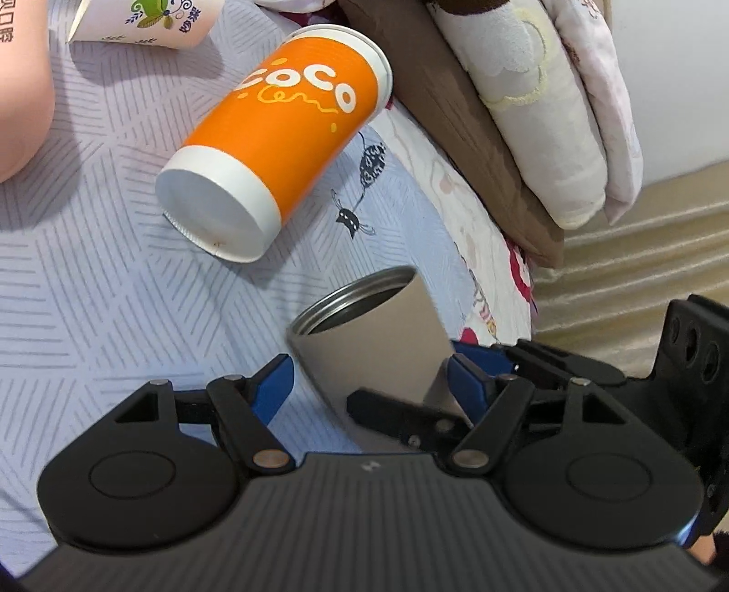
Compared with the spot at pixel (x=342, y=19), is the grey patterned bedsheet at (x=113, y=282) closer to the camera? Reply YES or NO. YES
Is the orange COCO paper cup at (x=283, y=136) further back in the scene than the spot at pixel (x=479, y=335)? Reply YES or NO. NO
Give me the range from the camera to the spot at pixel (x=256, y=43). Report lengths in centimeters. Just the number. 20.4
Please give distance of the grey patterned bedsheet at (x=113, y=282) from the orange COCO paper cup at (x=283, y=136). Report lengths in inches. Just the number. 3.8
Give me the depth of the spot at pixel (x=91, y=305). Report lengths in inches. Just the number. 4.2
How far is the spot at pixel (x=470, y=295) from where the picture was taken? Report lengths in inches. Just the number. 17.2
